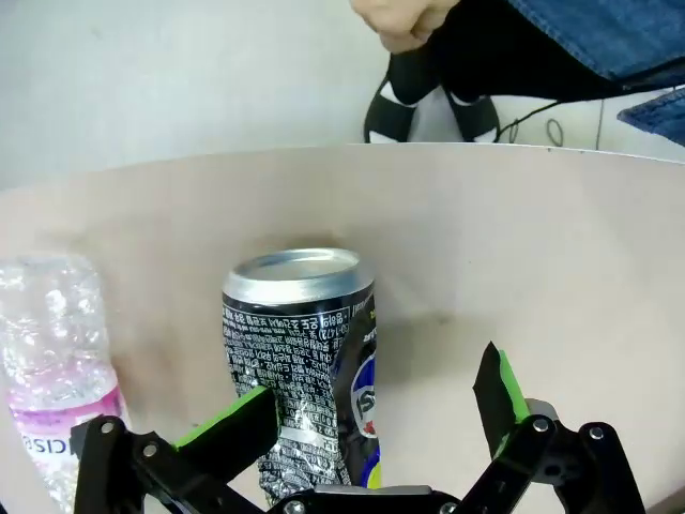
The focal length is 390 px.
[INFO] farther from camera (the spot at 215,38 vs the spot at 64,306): The spot at 215,38
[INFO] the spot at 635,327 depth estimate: 6.8 inches
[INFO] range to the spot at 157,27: 35.0 inches
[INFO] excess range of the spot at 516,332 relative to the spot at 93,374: 1.4 inches
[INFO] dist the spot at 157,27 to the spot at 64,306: 43.9 inches
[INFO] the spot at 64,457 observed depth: 4.7 inches
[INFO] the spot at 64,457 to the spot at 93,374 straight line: 1.6 inches
